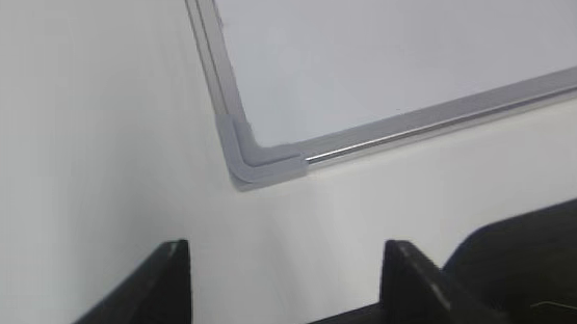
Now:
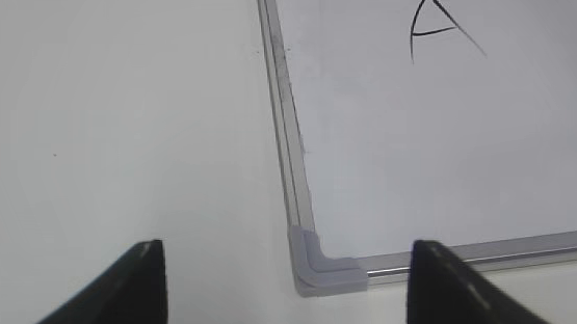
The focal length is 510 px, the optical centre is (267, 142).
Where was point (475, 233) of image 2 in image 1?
[417, 96]
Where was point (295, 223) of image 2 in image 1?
[222, 111]
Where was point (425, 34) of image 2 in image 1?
out of view
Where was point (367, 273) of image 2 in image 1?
[307, 160]
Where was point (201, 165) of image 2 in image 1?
[101, 55]
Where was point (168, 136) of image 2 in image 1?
[54, 22]
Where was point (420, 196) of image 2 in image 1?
[357, 62]
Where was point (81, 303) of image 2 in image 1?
on the gripper
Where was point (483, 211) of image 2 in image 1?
[425, 70]
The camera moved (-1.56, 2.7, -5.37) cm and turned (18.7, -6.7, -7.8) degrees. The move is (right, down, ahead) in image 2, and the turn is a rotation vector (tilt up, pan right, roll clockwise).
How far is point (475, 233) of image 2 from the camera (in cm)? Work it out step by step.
In image 1: (417, 96)
Lens distortion: small
Corrected for the turn = (417, 96) rotated by (-18.7, 6.7, 7.8) degrees = (484, 293)
Disparity in y = 293 - 233 = 60 px
Pixels from centre = 293 - 142 = 151 px
Depth = (focal length * move down - pixels from centre * move ahead) / disparity = (510 * 2.7 - 151 * (-5.37)) / 60 = (1377 - (-810.87)) / 60 = 2187.87 / 60 = 36.5 cm
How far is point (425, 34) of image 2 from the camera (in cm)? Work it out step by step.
In image 1: out of view, so can't triangulate
Depth by eye: about 48.4 cm
